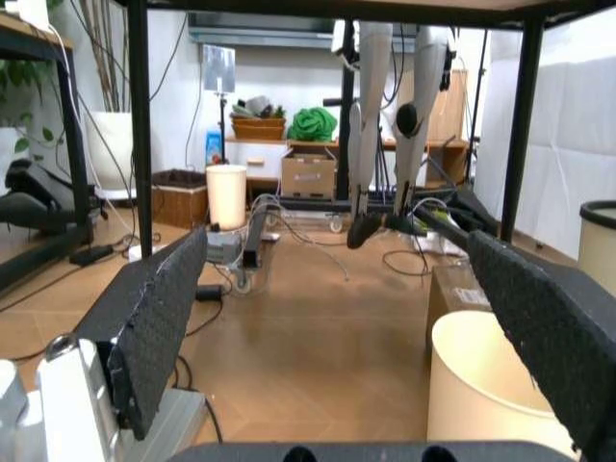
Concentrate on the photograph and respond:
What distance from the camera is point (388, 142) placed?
92.01 inches

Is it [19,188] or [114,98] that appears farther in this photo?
[114,98]

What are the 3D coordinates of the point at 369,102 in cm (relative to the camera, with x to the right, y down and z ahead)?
(20.7, -33.0, 104.1)

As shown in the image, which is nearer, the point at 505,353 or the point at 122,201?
the point at 505,353

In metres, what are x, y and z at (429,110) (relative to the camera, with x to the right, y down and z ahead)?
(0.452, -0.343, 1.148)

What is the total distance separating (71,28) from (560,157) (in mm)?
3249

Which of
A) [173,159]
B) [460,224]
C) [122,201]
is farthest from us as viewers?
[173,159]

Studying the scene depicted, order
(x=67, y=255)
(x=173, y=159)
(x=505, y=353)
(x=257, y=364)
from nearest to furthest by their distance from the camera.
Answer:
(x=505, y=353), (x=257, y=364), (x=67, y=255), (x=173, y=159)

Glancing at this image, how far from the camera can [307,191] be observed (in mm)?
2072

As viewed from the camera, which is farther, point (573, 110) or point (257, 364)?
point (573, 110)

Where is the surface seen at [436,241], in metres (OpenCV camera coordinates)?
(0.693, 0.028, 1.671)

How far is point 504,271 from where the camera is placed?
0.332 feet

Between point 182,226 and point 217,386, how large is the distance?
3.965ft

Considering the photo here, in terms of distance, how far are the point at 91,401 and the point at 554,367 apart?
11.2 centimetres

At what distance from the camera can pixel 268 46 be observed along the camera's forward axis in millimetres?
2393

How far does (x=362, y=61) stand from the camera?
1.03 meters

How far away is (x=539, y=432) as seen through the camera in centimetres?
39.1

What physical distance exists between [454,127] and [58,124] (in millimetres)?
2904

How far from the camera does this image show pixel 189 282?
0.11 m

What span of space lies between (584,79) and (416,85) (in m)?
0.91

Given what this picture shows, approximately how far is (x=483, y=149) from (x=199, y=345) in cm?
207.6

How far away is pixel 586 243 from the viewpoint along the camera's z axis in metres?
0.47

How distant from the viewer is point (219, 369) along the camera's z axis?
85.7 cm
